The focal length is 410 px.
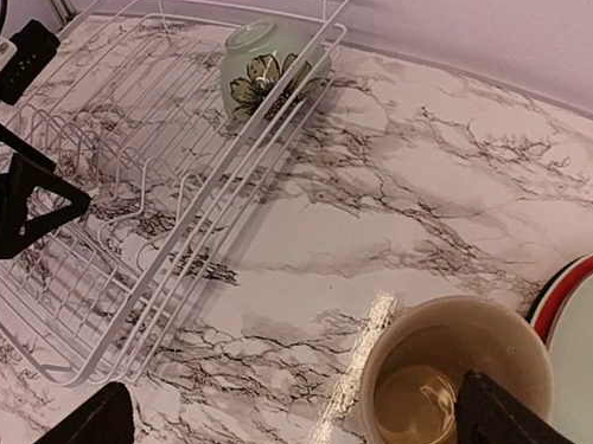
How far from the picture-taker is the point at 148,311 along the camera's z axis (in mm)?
323

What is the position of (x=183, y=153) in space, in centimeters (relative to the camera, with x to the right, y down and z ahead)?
(-12.0, -7.2, 41.8)

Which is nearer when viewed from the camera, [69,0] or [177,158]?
[177,158]

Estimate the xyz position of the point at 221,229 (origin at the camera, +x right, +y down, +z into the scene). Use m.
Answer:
(-0.069, 0.007, 0.369)

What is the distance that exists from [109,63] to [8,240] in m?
0.406

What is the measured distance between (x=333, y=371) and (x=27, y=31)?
316 millimetres

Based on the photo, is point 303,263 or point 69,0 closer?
point 303,263

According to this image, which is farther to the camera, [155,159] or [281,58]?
[155,159]

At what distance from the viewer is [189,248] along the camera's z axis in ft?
1.188

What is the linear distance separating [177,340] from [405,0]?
1.398 ft

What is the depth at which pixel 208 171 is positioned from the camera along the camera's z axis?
403 mm

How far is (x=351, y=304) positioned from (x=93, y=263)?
248 millimetres

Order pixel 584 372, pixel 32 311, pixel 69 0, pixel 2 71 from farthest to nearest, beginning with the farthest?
pixel 69 0 → pixel 32 311 → pixel 584 372 → pixel 2 71

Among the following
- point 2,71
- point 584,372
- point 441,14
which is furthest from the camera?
point 441,14

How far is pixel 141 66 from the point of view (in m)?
0.506

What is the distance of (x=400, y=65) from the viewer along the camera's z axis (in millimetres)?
448

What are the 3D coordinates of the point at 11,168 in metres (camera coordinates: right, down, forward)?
(-0.172, -0.030, 0.203)

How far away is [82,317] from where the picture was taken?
1.113 feet

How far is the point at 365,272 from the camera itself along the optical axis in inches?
13.16

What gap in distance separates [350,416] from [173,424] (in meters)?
0.138

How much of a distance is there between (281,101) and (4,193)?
240 mm

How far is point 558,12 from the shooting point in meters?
0.327

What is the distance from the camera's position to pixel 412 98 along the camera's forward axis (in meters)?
0.421
